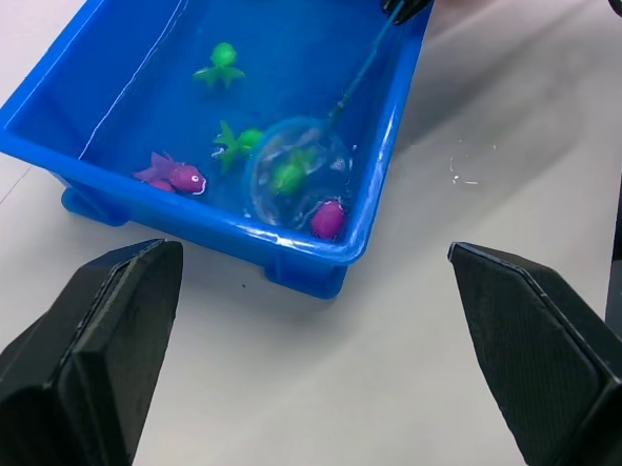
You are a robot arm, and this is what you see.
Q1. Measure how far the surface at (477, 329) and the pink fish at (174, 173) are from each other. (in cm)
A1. about 20.3 centimeters

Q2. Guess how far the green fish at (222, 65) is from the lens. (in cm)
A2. about 27.6 centimeters

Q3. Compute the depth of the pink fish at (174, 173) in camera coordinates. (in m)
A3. about 0.243 meters

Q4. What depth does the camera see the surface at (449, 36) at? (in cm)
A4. about 34.6 centimeters

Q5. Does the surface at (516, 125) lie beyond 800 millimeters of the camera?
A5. no

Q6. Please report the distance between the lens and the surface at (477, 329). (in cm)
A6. about 8.7 centimeters

